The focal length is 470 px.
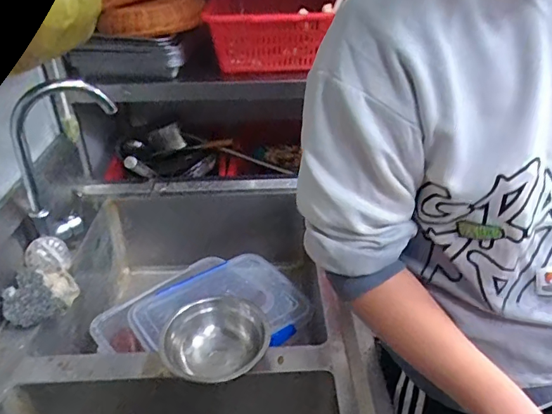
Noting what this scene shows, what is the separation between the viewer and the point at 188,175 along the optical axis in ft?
4.538

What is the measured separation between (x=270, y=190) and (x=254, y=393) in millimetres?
573

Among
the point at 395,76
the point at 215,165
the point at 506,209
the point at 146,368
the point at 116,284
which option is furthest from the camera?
the point at 215,165

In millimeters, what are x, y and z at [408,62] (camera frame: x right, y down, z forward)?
(116, -126, 411)

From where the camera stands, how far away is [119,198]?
1.232 meters

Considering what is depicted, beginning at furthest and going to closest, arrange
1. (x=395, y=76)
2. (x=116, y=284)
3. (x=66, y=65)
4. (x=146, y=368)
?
(x=116, y=284)
(x=66, y=65)
(x=146, y=368)
(x=395, y=76)

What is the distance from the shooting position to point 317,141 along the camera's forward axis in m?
0.488

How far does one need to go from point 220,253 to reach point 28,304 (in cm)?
58.2

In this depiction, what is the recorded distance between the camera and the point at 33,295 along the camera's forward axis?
0.874 meters

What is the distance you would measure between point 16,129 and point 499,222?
826mm

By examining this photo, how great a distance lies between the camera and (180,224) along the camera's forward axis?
131.3 centimetres

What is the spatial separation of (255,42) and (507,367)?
0.871 meters

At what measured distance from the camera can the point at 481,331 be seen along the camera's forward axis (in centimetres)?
57.8

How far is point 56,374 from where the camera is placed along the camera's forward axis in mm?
767

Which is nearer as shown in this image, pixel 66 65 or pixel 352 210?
pixel 352 210

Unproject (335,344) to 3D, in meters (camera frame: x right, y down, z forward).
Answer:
(0.102, 0.235, 0.808)

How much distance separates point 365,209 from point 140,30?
0.907 m

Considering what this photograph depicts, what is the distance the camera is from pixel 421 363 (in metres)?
0.530

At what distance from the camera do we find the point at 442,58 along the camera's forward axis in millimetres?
407

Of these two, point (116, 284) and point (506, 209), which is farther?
point (116, 284)

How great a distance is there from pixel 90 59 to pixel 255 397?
825 millimetres

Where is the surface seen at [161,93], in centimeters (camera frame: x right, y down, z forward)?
(-28.4, -28.1, 117.0)

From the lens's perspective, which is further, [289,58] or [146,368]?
[289,58]
